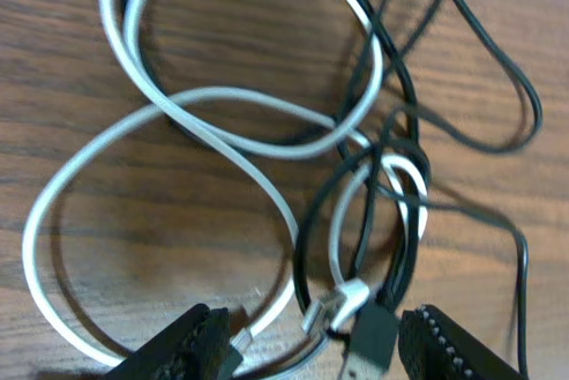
the plug at (367, 357) left or right of hand ... Right
fingers-to-plug at (367, 357) vertical offset, tool frame ... Down by 2.5 centimeters
fingers to the plug at (367, 357) forward along the gripper's axis ... 1.2 centimeters
